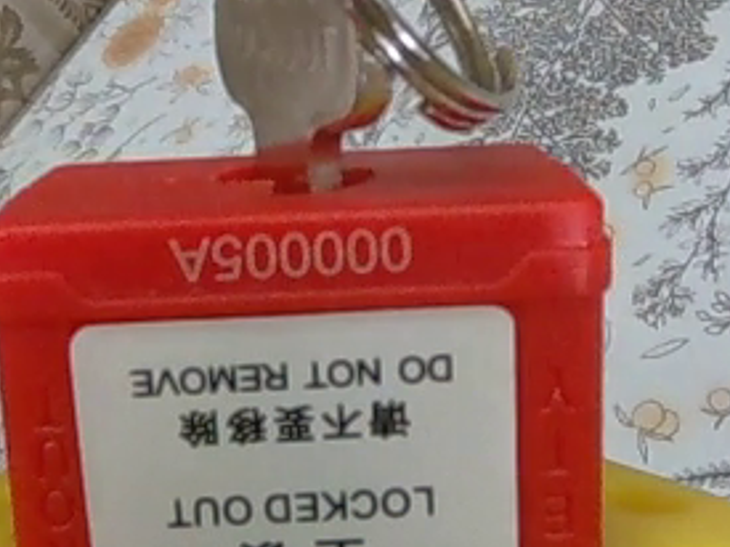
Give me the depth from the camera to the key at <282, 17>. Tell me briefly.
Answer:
Close to 6.8 centimetres.
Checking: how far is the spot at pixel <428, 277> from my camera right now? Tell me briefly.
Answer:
Around 6.3 centimetres.
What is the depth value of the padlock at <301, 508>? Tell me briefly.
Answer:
6.6 centimetres, roughly.
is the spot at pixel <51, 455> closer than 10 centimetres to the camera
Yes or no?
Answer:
Yes.
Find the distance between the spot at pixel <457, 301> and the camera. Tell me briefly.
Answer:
Looks like 6.3 centimetres.
